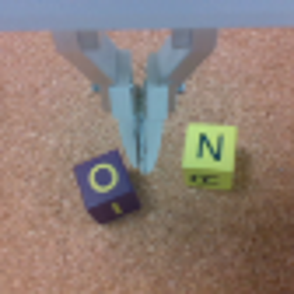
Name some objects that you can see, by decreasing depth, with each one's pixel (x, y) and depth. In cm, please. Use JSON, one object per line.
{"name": "yellow letter cube", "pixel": [208, 152], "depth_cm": 25.2}
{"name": "purple letter cube", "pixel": [103, 183], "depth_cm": 25.2}

